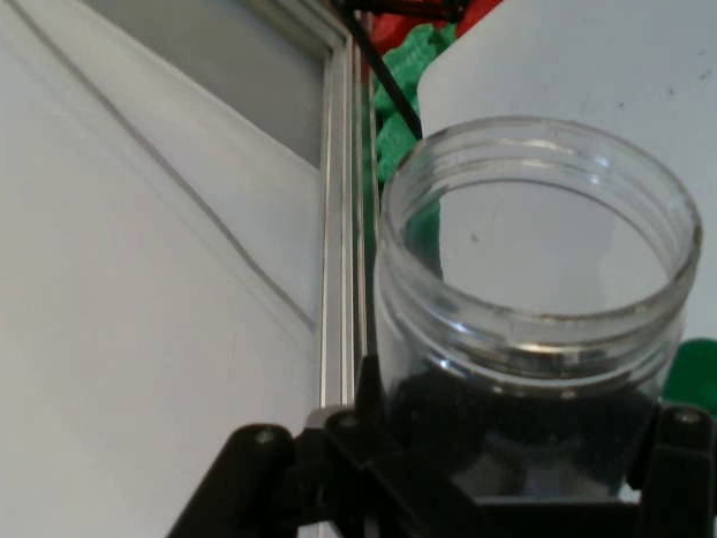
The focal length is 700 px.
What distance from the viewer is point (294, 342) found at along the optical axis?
0.753 meters

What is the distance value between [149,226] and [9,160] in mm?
135

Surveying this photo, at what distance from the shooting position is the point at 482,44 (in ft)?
2.468

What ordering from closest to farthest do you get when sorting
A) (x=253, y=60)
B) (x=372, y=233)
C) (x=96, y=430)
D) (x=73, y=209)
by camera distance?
(x=96, y=430) → (x=73, y=209) → (x=372, y=233) → (x=253, y=60)

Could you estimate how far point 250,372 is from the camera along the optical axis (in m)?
0.689

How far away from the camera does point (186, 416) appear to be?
0.610 metres

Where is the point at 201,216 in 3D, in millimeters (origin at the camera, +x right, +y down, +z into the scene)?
(-169, -57, 751)

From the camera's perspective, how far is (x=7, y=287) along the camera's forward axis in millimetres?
555

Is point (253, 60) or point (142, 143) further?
point (253, 60)

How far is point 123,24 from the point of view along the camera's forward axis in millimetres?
806

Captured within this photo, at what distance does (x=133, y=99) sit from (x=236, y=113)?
15.7 cm

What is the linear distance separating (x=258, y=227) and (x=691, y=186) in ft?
1.565

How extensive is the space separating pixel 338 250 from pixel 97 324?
0.290 meters

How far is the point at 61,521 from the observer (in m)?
0.494

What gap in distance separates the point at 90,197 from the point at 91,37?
0.696 ft

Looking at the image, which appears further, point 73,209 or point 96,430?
point 73,209

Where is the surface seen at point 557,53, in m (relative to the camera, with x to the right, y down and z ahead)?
(0.184, -0.200, 0.650)

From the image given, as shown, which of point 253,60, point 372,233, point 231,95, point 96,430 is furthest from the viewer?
point 253,60

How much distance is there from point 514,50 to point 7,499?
0.590 metres

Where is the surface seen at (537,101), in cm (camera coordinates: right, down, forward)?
(16.3, -15.2, 63.7)

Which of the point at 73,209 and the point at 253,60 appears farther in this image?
the point at 253,60

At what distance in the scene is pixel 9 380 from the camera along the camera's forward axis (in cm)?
52.0

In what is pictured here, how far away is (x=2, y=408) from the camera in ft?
1.662
